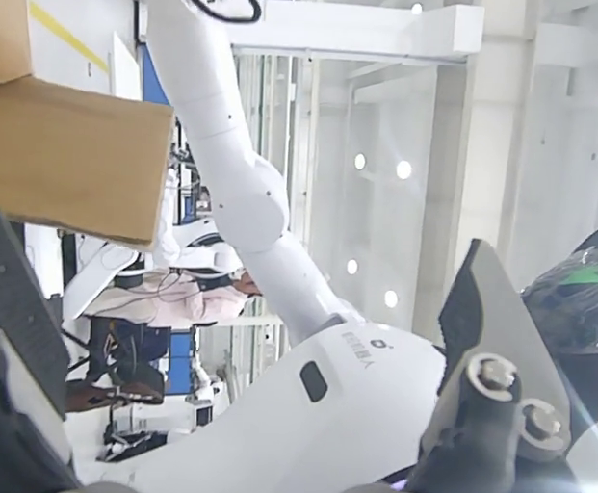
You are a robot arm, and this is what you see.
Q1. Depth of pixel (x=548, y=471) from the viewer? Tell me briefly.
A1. I'd say 0.08 meters.

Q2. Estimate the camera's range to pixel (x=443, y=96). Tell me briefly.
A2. Looks like 5.49 meters.

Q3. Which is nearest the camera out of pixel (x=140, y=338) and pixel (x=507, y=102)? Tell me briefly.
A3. It's pixel (x=140, y=338).

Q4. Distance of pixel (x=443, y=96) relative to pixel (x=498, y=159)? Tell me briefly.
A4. They're about 0.96 meters apart.

